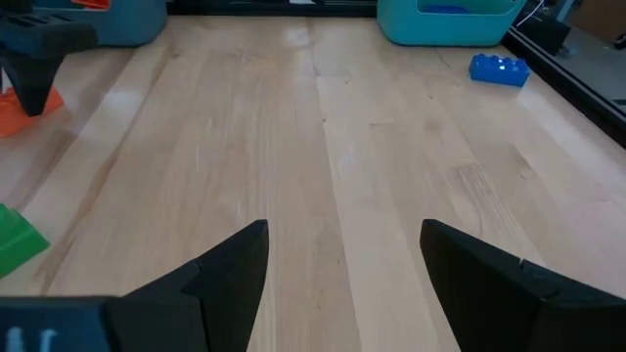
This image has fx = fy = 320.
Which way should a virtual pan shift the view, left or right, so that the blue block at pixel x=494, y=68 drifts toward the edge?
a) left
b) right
a)
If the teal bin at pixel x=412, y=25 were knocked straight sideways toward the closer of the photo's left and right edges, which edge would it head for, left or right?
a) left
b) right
b)
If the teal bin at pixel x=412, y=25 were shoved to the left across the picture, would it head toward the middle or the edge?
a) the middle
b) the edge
a)
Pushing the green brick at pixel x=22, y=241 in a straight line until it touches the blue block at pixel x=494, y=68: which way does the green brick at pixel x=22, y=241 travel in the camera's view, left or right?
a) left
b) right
b)
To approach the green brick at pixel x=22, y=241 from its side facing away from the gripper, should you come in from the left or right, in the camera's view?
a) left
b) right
a)
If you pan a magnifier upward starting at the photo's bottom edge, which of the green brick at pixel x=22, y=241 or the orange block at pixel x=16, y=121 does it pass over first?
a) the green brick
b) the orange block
a)
